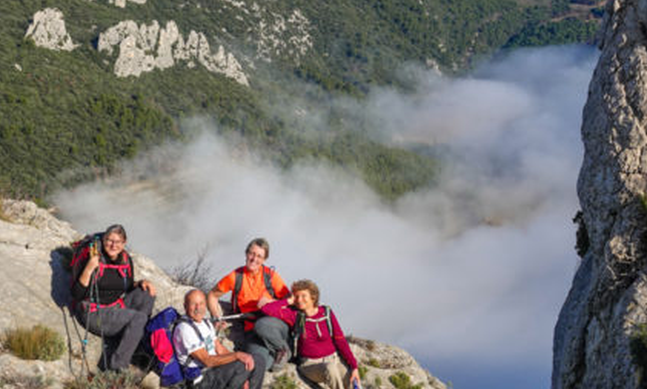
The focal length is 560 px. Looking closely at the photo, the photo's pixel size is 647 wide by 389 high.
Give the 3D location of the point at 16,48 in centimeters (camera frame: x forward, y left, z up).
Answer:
(5524, 3223, 1529)

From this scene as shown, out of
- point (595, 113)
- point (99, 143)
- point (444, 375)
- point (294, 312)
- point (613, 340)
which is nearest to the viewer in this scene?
point (294, 312)

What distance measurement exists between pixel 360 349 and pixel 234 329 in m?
2.75

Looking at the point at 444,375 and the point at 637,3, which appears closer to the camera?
the point at 637,3

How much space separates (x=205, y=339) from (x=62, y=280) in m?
2.50

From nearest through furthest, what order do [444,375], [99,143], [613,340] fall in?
[613,340] < [99,143] < [444,375]

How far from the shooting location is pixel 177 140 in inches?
2787

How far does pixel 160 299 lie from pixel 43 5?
7226cm

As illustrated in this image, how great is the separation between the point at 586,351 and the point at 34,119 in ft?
165

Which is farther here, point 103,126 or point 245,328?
point 103,126

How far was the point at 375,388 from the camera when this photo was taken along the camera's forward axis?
28.0 feet

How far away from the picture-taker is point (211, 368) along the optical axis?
642 cm

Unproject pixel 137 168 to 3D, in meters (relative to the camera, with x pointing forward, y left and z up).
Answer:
(62.84, 21.60, 3.02)

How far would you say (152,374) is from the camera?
6.48 meters

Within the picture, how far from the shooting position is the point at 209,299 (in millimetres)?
7348

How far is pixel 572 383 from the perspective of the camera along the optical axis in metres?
12.9

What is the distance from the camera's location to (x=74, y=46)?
67098 millimetres

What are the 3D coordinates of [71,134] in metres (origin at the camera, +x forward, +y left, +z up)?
(52.63, 24.81, 5.88)

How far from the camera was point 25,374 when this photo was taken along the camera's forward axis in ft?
19.3

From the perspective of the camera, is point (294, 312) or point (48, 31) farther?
point (48, 31)

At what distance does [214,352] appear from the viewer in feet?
21.5

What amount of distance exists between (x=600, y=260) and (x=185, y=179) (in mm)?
65329

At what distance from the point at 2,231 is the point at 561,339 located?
44.6 feet
